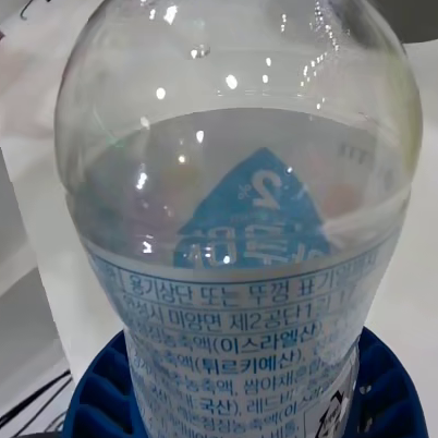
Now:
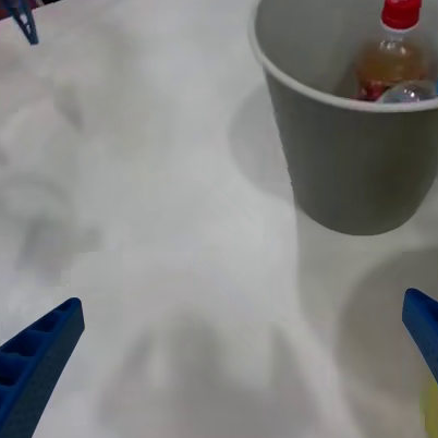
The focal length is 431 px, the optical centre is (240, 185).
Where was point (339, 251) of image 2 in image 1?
[435, 52]
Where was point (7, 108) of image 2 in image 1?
[35, 93]
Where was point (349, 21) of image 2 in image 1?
out of view
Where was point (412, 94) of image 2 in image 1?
out of view
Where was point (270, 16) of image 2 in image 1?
out of view
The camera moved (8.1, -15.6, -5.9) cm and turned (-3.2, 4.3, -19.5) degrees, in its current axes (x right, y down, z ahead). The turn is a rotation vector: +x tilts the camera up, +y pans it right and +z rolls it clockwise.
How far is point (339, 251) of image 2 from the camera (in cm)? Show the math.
Match in image 1: (435, 52)
Lens distortion: small
Without the rotation = (435, 52) rotated by (3.2, -4.3, 19.5) degrees = (436, 97)
Parallax in y = 97 - 251 = -154 px
Pixels from centre = 97 - 185 = -88 px
Depth = (focal length · move down - pixels from centre · move ahead) / parallax = (431 · (-15.6) - (-88) · (-5.9)) / (-154) = (-6723.6 - 519.2) / (-154) = -7242.8 / (-154) = 47.0 cm
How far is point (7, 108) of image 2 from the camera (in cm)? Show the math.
Match in image 1: (35, 93)
Lens distortion: small
Without the rotation = (35, 93) rotated by (3.2, -4.3, 19.5) degrees = (40, -9)
Parallax in y = -9 - 108 = -117 px
Pixels from centre = -9 - 185 = -194 px
Depth = (focal length · move down - pixels from centre · move ahead) / parallax = (431 · (-15.6) - (-194) · (-5.9)) / (-117) = (-6723.6 - 1144.6) / (-117) = -7868.2 / (-117) = 67.2 cm
